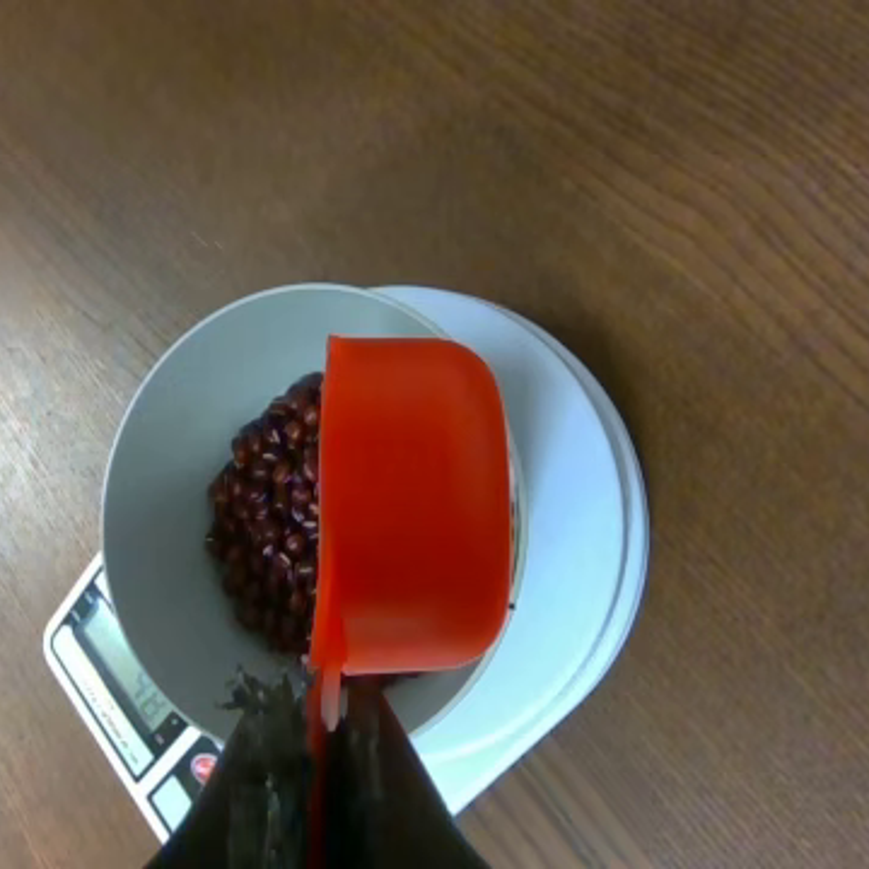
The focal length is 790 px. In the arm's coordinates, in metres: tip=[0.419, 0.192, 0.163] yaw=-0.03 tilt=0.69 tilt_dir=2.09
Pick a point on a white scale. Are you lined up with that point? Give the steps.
White scale: at (585, 556)
Spot straight below the gripper: (526, 626)
Offset right in the picture ~ 0.016 m
Offset up in the picture ~ 0.019 m
Picture right, in the arm's axes = (cos(yaw), sin(yaw)) = (cos(-0.03), sin(-0.03)) = (1.000, -0.030)
Picture up, in the arm's axes = (-sin(yaw), cos(yaw)) = (0.030, 1.000)
Move = offset right * picture right + offset up * picture up = 0.016 * (1.000, -0.030) + 0.019 * (0.030, 1.000) = (0.017, 0.019) m
Goal = tip + move = (0.419, 0.192) + (0.017, 0.019) = (0.436, 0.211) m
Distance to move = sqrt(0.017**2 + 0.019**2) = 0.025 m
Lined up (within 0.02 m)? 0.025 >= 0.02, so no
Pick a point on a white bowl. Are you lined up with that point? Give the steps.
White bowl: at (252, 348)
Spot straight below the gripper: (526, 626)
Offset right in the picture ~ -0.071 m
Offset up in the picture ~ 0.078 m
Picture right, in the arm's axes = (cos(yaw), sin(yaw)) = (cos(-0.03), sin(-0.03)) = (1.000, -0.030)
Picture up, in the arm's axes = (-sin(yaw), cos(yaw)) = (0.030, 1.000)
Move = offset right * picture right + offset up * picture up = -0.071 * (1.000, -0.030) + 0.078 * (0.030, 1.000) = (-0.069, 0.080) m
Goal = tip + move = (0.419, 0.192) + (-0.069, 0.080) = (0.350, 0.272) m
Distance to move = sqrt((-0.069)**2 + 0.080**2) = 0.106 m
Lined up (within 0.02 m)? 0.106 >= 0.02, so no
